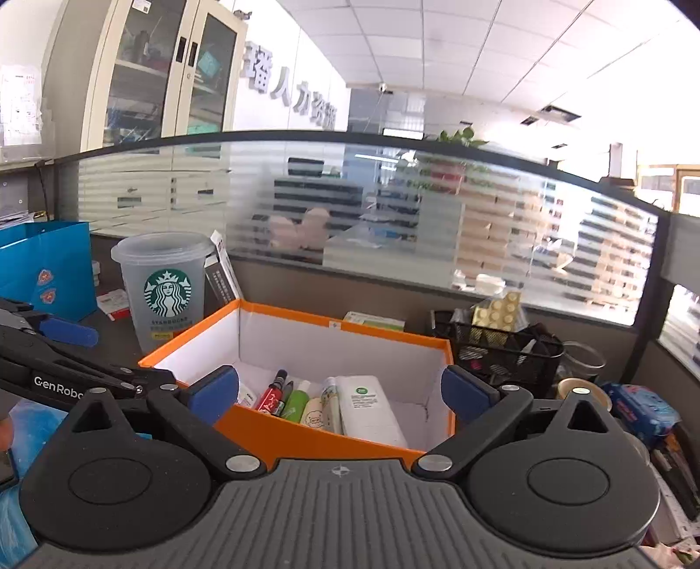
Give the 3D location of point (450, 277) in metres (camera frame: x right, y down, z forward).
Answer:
(0.172, -0.020, 0.477)

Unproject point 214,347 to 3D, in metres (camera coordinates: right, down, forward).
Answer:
(-0.158, 0.074, 0.395)

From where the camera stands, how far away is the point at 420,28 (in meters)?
2.219

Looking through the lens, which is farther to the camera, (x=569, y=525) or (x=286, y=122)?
(x=286, y=122)

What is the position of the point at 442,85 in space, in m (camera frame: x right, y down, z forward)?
(1.454, -2.828, 3.704)

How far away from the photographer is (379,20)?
2.197 meters

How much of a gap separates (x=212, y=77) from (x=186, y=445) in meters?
1.533

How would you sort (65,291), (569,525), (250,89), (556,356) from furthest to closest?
1. (250,89)
2. (65,291)
3. (556,356)
4. (569,525)

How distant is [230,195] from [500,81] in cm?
409.0

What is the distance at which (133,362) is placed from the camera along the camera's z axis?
422 mm

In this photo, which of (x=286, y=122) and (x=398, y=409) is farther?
(x=286, y=122)

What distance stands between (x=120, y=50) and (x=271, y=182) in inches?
32.11

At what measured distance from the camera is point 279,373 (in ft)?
1.420

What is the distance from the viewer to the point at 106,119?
70.8cm

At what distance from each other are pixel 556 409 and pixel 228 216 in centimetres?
56.3

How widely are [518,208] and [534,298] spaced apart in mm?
143

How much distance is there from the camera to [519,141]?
4.425m

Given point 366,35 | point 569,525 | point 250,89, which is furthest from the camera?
point 366,35

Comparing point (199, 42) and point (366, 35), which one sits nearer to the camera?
point (199, 42)

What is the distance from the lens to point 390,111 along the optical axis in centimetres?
447.4

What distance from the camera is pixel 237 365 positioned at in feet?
1.507

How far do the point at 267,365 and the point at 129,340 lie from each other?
0.855ft

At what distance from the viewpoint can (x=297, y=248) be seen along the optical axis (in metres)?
0.529
